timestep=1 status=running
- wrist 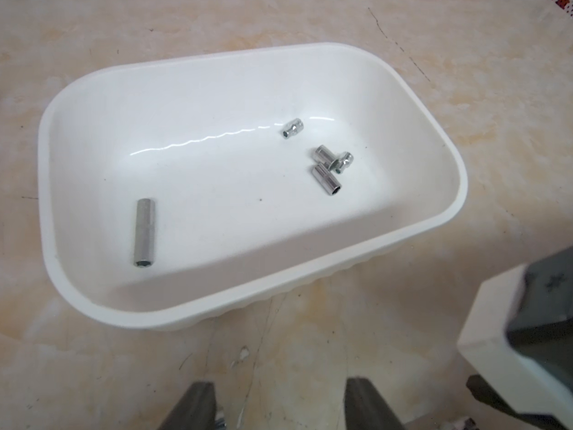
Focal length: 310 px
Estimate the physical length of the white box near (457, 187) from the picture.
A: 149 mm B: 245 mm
B

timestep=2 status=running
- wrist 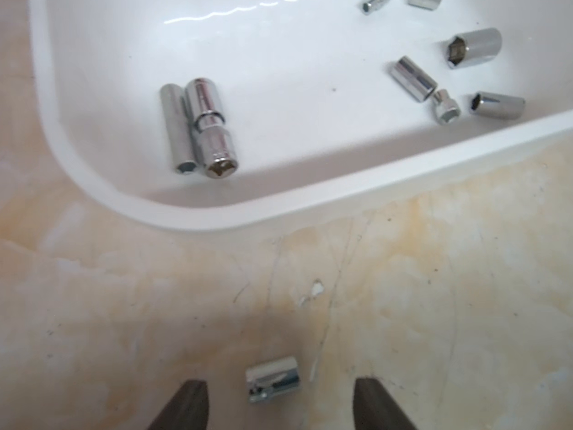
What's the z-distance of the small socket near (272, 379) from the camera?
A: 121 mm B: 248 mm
A

